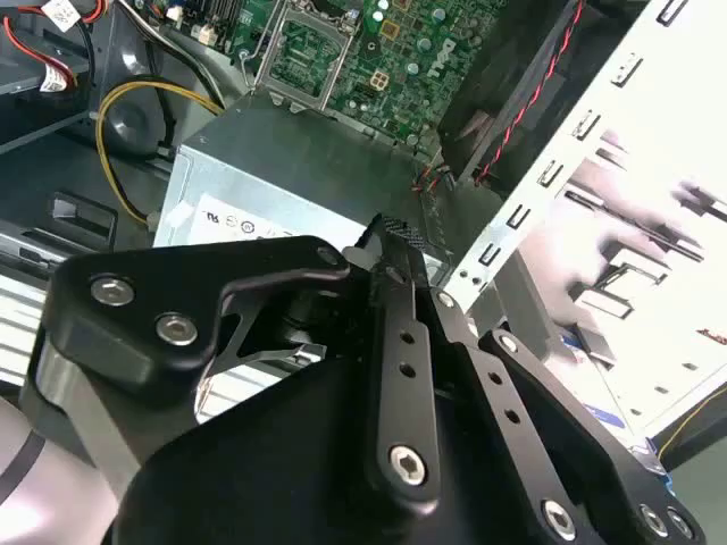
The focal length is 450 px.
How far is the spot at (718, 240) from me, looking through this camera? Use centimeters. Reply in plain English.
The distance between the lens and the spot at (718, 240) is 38.6 cm.
Please report the distance between the lens and the spot at (479, 491). Use centimeters. Reply in plain English.
The distance from the camera to the spot at (479, 491) is 7.3 cm.
Judging by depth only, is the spot at (235, 175) nearer to the viewer than the spot at (149, 101)?
Yes
